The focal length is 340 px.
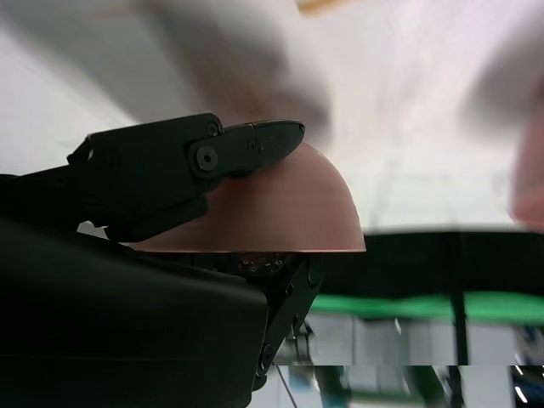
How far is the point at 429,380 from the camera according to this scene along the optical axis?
4.029 ft

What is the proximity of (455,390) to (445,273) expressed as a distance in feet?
0.83

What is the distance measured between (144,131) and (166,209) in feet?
0.06

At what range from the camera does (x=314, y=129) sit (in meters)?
0.22

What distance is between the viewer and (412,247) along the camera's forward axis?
0.83 metres

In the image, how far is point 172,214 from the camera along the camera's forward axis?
8.0 centimetres

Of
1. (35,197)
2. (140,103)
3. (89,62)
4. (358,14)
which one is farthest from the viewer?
(140,103)

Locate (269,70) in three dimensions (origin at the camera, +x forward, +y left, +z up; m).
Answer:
(0.165, 0.003, 0.067)

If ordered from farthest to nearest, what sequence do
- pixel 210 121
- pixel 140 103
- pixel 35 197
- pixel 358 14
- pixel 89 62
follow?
pixel 140 103 > pixel 89 62 > pixel 358 14 > pixel 210 121 > pixel 35 197

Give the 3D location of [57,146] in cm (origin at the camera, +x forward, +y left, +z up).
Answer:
(25.0, 16.4, 4.5)

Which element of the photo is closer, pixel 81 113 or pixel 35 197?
pixel 35 197

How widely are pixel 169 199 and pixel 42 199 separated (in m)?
0.02

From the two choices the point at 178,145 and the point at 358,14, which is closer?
the point at 178,145

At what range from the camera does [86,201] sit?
0.07m

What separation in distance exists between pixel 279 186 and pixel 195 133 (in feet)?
0.15

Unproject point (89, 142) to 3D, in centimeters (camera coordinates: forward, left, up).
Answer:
(6.7, 3.7, 1.3)

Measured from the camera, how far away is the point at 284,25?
0.449ft

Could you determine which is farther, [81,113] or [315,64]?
[81,113]

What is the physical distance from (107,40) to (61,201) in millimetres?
111

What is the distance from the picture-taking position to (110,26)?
13.6 centimetres

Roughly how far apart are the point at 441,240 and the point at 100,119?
0.81 meters

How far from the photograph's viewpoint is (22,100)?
0.19 metres

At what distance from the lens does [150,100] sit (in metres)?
0.19
